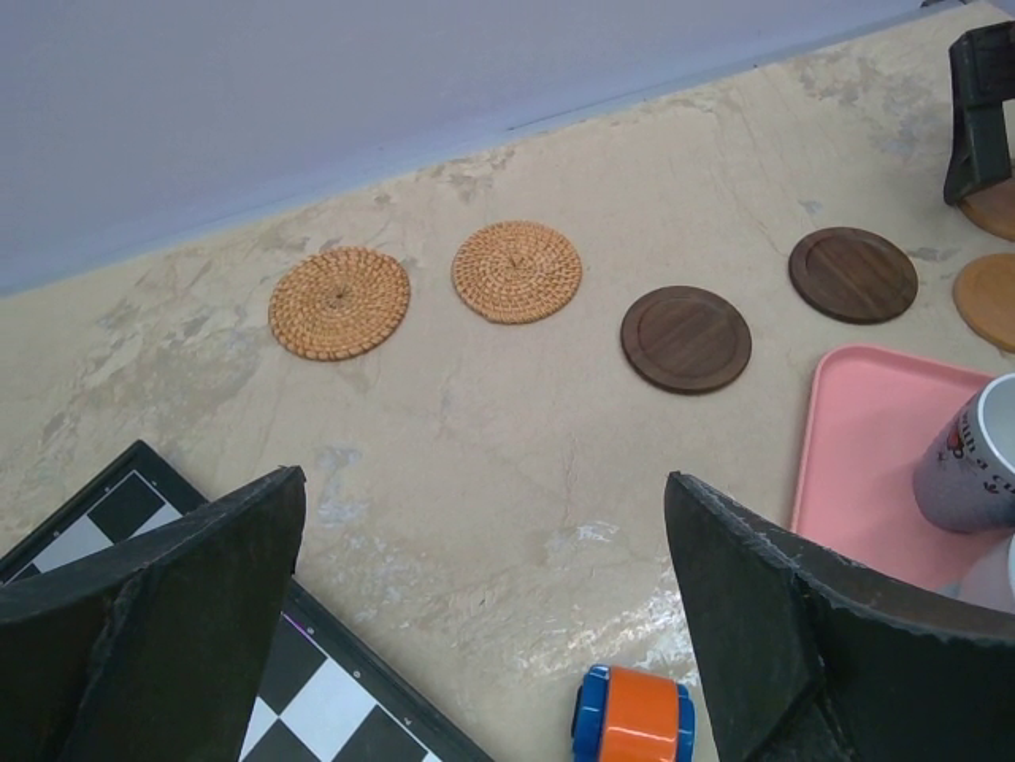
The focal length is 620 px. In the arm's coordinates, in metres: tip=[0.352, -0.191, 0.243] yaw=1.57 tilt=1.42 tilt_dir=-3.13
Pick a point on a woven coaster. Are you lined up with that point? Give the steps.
Woven coaster: at (340, 302)
Where the gripper would land if it went straight down: (531, 658)
Error right in the image ≈ -0.139 m
Error up in the image ≈ 0.250 m
Image right, in the arm's axes = (cos(yaw), sin(yaw)) = (cos(1.57), sin(1.57)) = (0.001, 1.000)
Image up, in the arm's axes = (-sin(yaw), cos(yaw)) = (-1.000, 0.001)
Move = error right * image right + error up * image up = -0.139 * (0.001, 1.000) + 0.250 * (-1.000, 0.001) = (-0.250, -0.139) m
Target = tip + move = (0.352, -0.191) + (-0.250, -0.139) = (0.102, -0.330) m
Length of the move = sqrt((-0.250)^2 + (-0.139)^2) = 0.286 m
Lined up (within 0.02 m)? 0.286 >= 0.02, so no
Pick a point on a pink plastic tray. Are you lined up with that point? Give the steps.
Pink plastic tray: at (882, 404)
Where the gripper would land if it went straight down: (531, 658)
Error right in the image ≈ 0.234 m
Error up in the image ≈ 0.149 m
Image right, in the arm's axes = (cos(yaw), sin(yaw)) = (cos(1.57), sin(1.57)) = (0.001, 1.000)
Image up, in the arm's axes = (-sin(yaw), cos(yaw)) = (-1.000, 0.001)
Move = error right * image right + error up * image up = 0.234 * (0.001, 1.000) + 0.149 * (-1.000, 0.001) = (-0.149, 0.234) m
Target = tip + move = (0.352, -0.191) + (-0.149, 0.234) = (0.203, 0.043) m
Length of the move = sqrt((-0.149)^2 + 0.234^2) = 0.277 m
Lined up (within 0.02 m)? 0.277 >= 0.02, so no
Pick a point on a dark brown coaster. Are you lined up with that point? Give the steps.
Dark brown coaster: at (685, 340)
Where the gripper would land if it went straight down: (531, 658)
Error right in the image ≈ 0.112 m
Error up in the image ≈ 0.202 m
Image right, in the arm's axes = (cos(yaw), sin(yaw)) = (cos(1.57), sin(1.57)) = (0.001, 1.000)
Image up, in the arm's axes = (-sin(yaw), cos(yaw)) = (-1.000, 0.001)
Move = error right * image right + error up * image up = 0.112 * (0.001, 1.000) + 0.202 * (-1.000, 0.001) = (-0.202, 0.112) m
Target = tip + move = (0.352, -0.191) + (-0.202, 0.112) = (0.150, -0.079) m
Length of the move = sqrt((-0.202)^2 + 0.112^2) = 0.231 m
Lined up (within 0.02 m)? 0.231 >= 0.02, so no
